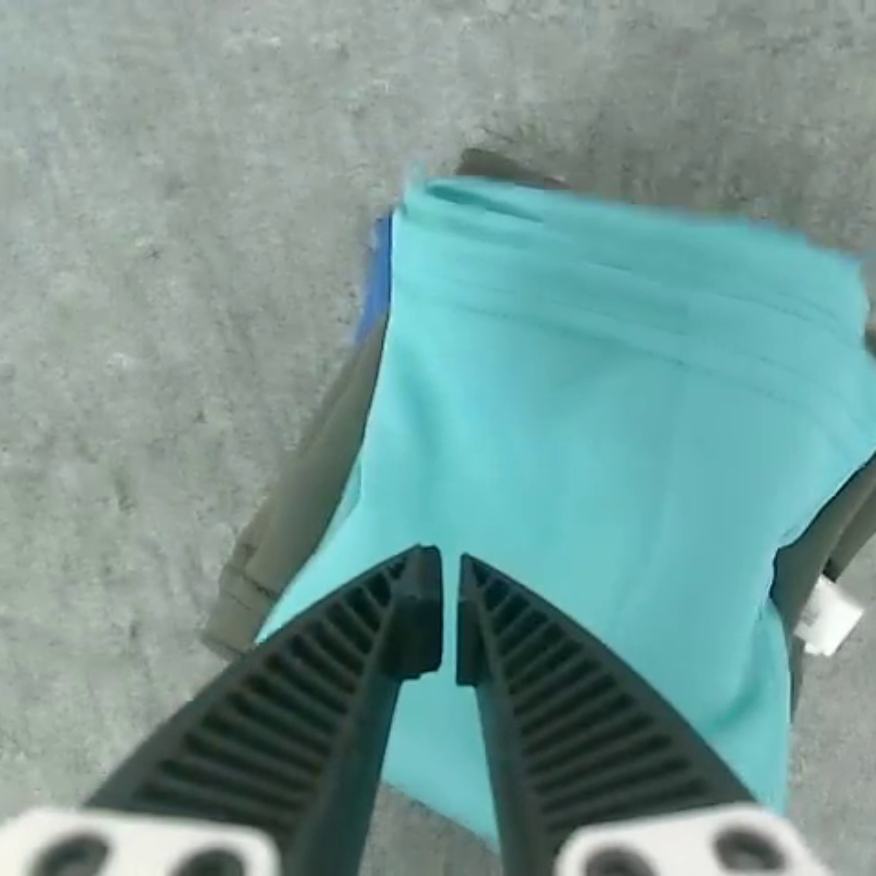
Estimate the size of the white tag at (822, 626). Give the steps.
Actual size ≈ 1.8 cm
Edge pixels: (806, 653), (843, 592)
Apparent size = √((843 - 806)² + (653 - 592)²) = 71 px
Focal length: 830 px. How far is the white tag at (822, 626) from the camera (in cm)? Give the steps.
Distance = focal length × actual size / apparent size = 830 × 1.8 / 71 = 21.0 cm
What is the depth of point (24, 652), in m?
0.29
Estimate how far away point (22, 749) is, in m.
0.29
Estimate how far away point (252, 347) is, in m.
0.29
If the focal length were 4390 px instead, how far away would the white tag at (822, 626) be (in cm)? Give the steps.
Distance = focal length × actual size / apparent size = 4390 × 1.8 / 71 = 111.3 cm
